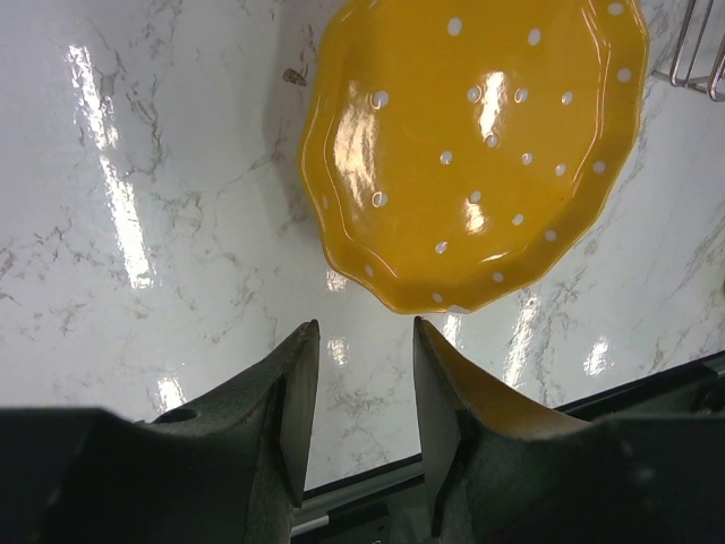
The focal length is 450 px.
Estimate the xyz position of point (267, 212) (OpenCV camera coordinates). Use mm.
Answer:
(-49, -30, 215)

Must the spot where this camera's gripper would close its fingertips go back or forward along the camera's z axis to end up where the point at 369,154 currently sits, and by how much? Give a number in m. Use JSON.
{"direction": "forward", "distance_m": 0.061}

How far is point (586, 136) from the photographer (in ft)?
0.84

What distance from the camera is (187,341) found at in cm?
23.0

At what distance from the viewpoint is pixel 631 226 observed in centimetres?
32.9

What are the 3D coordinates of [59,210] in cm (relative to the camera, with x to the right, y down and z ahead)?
(-12.6, -2.6, 17.9)

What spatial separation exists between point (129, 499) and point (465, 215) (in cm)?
23.0

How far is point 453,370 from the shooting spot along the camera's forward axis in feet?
0.32

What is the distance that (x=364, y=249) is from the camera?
23.2 centimetres

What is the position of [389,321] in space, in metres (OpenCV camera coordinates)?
(0.013, 0.030, 0.278)

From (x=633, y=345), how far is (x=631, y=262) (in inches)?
4.24

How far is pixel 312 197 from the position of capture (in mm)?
192

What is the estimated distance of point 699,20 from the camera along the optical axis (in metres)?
0.26

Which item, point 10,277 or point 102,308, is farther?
point 102,308

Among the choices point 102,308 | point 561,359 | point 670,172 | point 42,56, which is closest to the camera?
point 42,56

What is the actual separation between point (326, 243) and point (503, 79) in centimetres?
12.0

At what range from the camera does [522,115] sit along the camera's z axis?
0.23m

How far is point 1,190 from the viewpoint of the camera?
168 mm

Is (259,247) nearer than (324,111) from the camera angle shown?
No

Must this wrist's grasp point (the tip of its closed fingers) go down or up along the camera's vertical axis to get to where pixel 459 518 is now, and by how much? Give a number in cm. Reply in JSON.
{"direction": "down", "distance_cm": 2.2}

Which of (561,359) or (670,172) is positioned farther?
(561,359)

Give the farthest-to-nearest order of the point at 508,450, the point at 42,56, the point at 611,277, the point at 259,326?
the point at 611,277 > the point at 259,326 > the point at 42,56 > the point at 508,450

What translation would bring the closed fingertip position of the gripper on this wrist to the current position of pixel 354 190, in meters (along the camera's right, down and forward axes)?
(-0.006, -0.059, 0.066)

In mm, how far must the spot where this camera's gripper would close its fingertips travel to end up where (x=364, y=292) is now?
111

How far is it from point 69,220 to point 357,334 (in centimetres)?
16.0

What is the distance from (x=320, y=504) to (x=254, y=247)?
227mm

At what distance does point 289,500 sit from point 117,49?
0.17 m
